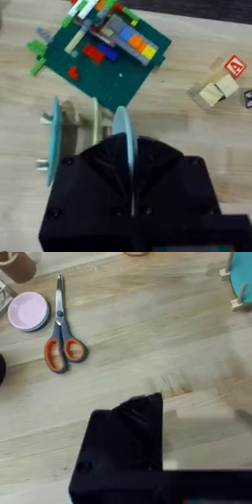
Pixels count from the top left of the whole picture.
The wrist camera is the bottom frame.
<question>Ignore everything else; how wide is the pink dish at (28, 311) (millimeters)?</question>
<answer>79 millimeters</answer>
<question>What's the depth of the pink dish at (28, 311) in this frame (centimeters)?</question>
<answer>50.7 centimeters</answer>
